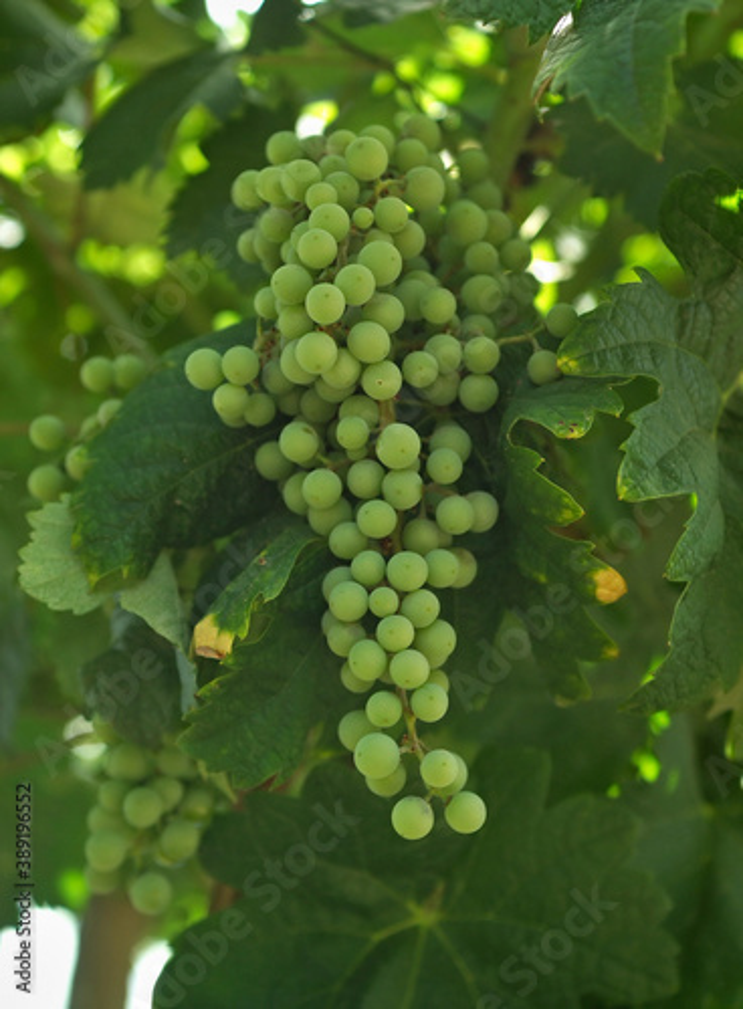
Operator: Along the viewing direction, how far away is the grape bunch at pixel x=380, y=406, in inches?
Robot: 20 inches
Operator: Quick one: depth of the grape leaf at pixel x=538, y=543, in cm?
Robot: 51 centimetres
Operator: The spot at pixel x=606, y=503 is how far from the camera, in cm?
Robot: 67 centimetres
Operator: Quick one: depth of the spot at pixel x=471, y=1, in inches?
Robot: 20 inches
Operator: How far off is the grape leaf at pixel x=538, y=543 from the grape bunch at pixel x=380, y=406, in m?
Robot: 0.06 metres
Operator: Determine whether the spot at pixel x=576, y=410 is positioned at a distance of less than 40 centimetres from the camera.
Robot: nope
